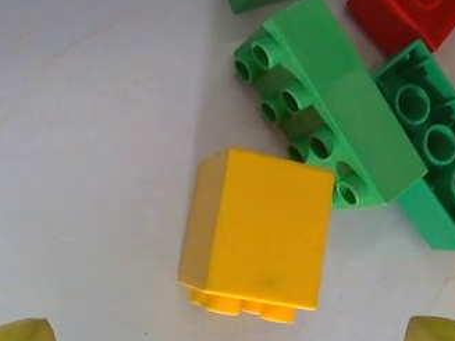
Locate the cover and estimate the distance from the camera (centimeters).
I can't see the cover here.
Where in the image do you see a yellow brick, and how far from the camera (in centimeters)?
<255, 231>, 14.3 cm
